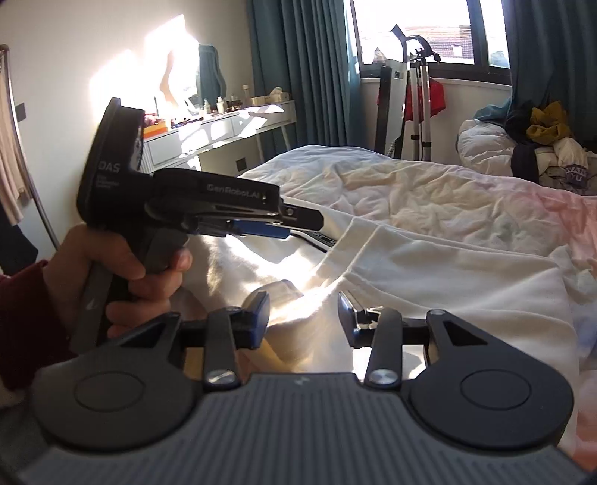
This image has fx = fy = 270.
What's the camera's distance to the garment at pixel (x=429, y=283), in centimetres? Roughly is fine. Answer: 28 cm
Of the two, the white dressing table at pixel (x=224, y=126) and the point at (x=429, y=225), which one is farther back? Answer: The white dressing table at pixel (x=224, y=126)
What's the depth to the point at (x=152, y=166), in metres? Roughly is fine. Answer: 1.12 m
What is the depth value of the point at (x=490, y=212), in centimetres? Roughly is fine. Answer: 42 cm
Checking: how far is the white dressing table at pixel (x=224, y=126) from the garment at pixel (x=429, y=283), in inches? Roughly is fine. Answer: 55 in
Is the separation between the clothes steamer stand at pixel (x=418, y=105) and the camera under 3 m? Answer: Yes
